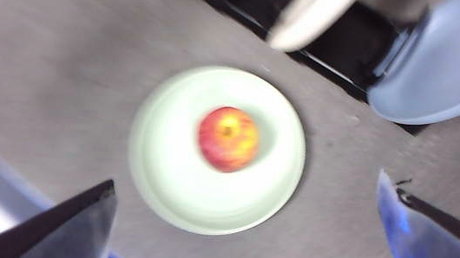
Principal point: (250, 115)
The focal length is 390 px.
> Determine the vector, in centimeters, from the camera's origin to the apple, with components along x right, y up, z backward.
(-2.4, -2.5, -41.2)
